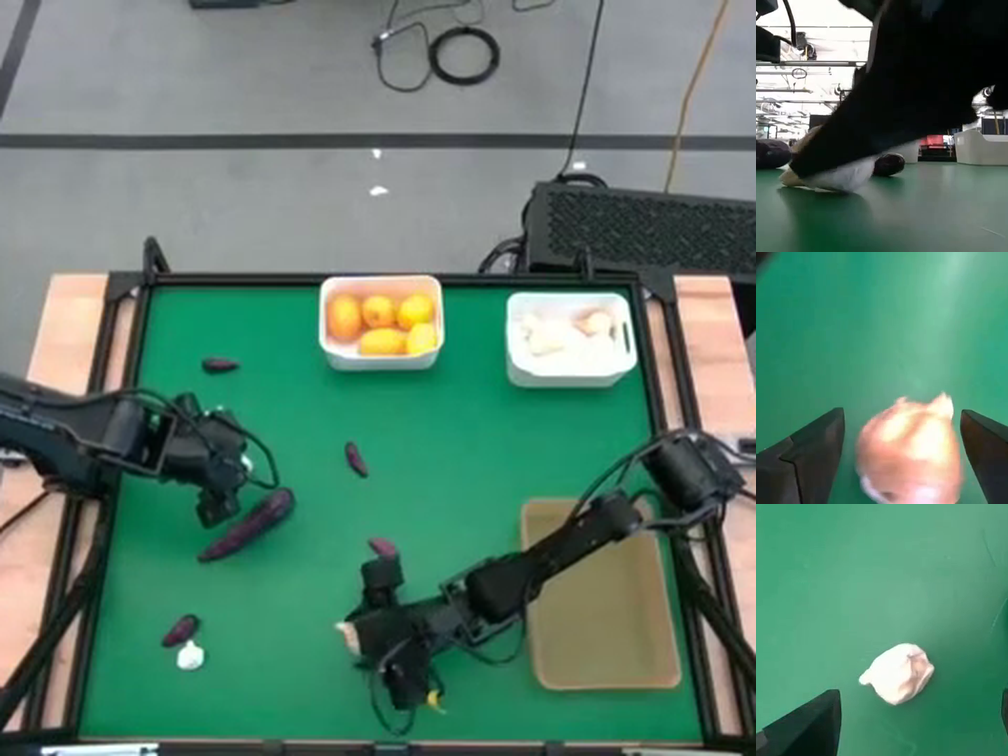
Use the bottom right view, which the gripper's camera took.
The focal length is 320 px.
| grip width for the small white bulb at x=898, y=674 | 3.4 centimeters |
